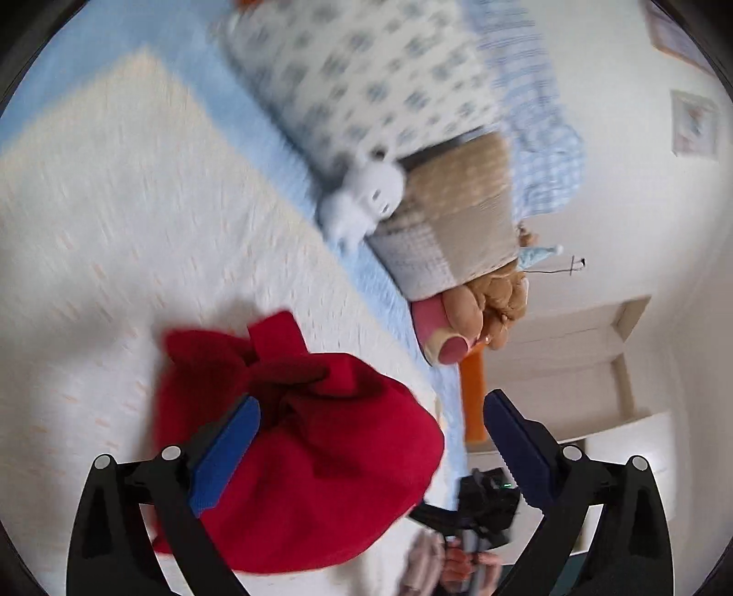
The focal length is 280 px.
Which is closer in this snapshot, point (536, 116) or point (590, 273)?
point (536, 116)

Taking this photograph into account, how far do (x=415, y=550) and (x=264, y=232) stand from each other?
70.5 centimetres

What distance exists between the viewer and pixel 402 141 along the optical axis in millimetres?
407

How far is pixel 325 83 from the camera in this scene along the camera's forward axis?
292 mm

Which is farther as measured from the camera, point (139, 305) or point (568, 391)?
point (568, 391)

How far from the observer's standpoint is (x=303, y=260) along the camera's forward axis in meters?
0.369

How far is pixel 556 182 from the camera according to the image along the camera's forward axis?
731 millimetres

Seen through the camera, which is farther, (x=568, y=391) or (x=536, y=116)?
(x=568, y=391)

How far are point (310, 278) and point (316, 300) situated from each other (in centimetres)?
3.2

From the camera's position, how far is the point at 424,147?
1.504ft

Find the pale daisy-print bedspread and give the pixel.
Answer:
(114, 239)

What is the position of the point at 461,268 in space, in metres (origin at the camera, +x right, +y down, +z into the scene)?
(0.211, -0.111, 0.630)

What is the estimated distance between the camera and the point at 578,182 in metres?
0.738

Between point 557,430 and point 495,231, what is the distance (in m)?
2.425

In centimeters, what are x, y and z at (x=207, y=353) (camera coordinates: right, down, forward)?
(-12.2, 2.8, 18.6)

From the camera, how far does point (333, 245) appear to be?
0.457 metres

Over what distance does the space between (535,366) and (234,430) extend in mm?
2762

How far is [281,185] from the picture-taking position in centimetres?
36.4
